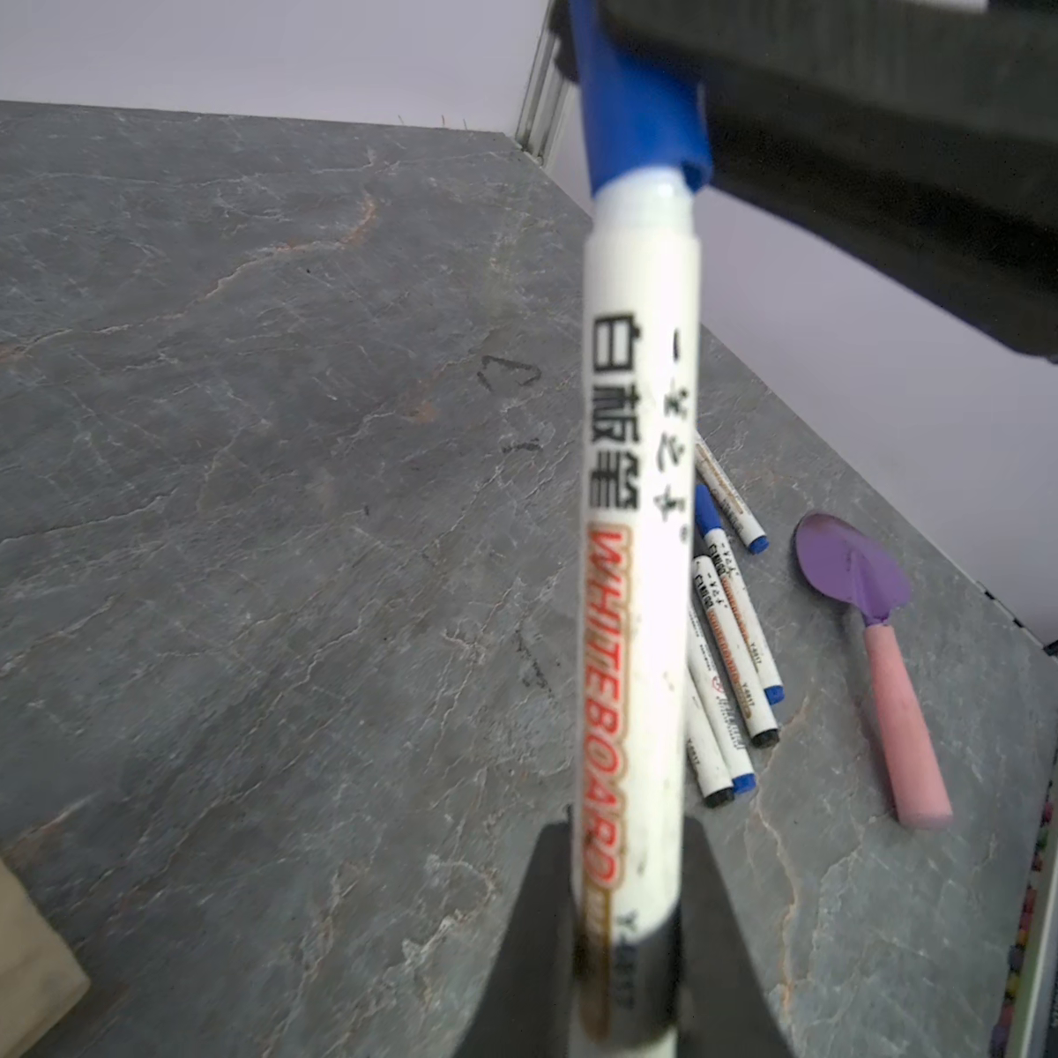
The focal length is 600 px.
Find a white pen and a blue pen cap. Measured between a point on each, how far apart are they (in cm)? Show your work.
White pen: at (643, 549), depth: about 6.3 cm
Blue pen cap: at (634, 100), depth: about 6.1 cm
Difference across the image: about 4.3 cm
Depth difference = 6.3 - 6.1 = 0.2 cm
Total distance = sqrt(difference across the image^2 + depth difference^2) = sqrt(4.3^2 + 0.2^2) = 4.3 cm
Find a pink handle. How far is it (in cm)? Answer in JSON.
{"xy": [885, 677], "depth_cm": 33.4}
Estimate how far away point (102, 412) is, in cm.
26.8
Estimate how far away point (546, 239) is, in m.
0.525
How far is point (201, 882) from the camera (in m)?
0.189
